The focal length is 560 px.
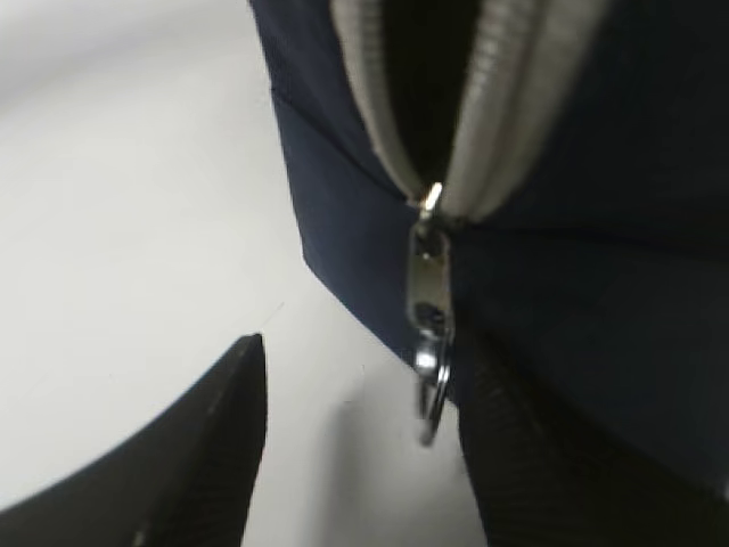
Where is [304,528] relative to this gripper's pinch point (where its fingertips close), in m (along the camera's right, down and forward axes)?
(-0.016, 0.050, 0.033)

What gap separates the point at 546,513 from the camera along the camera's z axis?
0.070 meters

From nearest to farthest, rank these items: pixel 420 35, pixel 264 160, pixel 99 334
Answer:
pixel 420 35, pixel 99 334, pixel 264 160

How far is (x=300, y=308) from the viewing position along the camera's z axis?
20.2 centimetres

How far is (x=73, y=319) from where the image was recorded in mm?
212

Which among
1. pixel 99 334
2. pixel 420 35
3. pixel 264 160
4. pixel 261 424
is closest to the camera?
pixel 420 35

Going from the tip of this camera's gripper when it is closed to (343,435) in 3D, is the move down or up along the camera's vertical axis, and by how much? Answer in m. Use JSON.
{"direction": "down", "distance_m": 0.030}

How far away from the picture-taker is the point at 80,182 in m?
0.265

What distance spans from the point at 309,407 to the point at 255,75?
201 mm

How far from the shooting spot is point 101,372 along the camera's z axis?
0.195 m

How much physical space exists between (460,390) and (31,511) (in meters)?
0.077

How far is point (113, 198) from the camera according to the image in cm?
25.5

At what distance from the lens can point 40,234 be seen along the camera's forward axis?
0.803 feet

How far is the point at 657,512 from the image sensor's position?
6.0 cm

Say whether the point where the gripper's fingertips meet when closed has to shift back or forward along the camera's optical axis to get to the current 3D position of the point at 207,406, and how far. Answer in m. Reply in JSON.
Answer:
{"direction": "back", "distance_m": 0.034}

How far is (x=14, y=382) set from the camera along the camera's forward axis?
7.74 inches

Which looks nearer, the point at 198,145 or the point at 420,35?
the point at 420,35

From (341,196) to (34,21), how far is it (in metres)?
0.378

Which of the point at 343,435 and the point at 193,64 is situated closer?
the point at 343,435

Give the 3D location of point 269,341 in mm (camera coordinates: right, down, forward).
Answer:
(-34, 31, 195)

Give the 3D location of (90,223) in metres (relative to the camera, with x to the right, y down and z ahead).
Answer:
(-0.121, -0.012, 0.245)

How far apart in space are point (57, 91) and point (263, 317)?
217 mm

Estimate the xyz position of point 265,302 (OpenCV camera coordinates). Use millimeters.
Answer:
(-37, 19, 206)

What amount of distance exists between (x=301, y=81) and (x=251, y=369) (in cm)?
5.1

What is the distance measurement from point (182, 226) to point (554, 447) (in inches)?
7.72

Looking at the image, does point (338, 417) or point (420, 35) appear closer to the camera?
point (420, 35)

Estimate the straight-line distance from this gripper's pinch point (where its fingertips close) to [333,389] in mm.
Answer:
63
